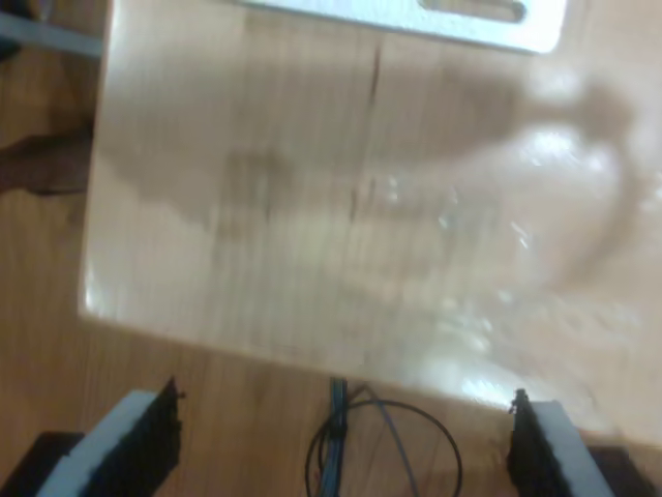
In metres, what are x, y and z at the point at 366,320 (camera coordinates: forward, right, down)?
(0.206, 0.009, 0.024)

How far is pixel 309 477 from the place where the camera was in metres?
0.80

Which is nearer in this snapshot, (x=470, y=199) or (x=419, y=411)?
(x=470, y=199)

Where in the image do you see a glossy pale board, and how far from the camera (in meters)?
(341,207), 0.198 meters

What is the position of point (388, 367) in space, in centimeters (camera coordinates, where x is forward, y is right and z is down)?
(21.0, 1.7, 4.0)

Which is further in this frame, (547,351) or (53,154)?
(53,154)

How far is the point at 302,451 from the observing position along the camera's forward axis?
798 mm

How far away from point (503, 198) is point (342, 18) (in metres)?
0.07

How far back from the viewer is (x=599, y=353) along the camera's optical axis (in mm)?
201

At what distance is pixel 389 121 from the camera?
0.627ft

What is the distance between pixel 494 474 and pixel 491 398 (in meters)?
0.62

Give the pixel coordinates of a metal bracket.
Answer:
[434,16]

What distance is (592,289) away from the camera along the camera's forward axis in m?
0.20

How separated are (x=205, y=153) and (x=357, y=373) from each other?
87 millimetres

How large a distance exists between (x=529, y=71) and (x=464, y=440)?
0.65 meters

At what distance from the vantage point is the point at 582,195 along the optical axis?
0.627 feet

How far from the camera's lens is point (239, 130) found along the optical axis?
0.642 feet

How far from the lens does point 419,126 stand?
19.1 cm
